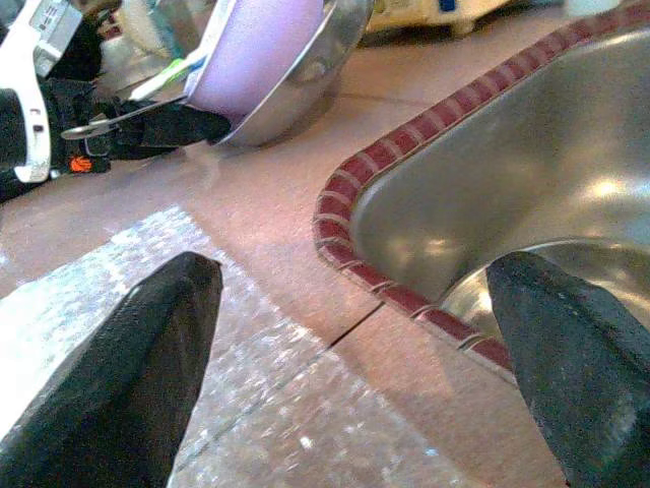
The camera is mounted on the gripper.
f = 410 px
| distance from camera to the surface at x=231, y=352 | 14.6 centimeters. |
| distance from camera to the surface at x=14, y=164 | 24.6 centimeters. |
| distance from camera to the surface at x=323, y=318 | 14.6 centimeters. |
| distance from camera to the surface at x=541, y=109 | 30.5 centimeters. |
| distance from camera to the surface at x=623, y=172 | 33.1 centimeters. |
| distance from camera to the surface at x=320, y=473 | 10.3 centimeters. |
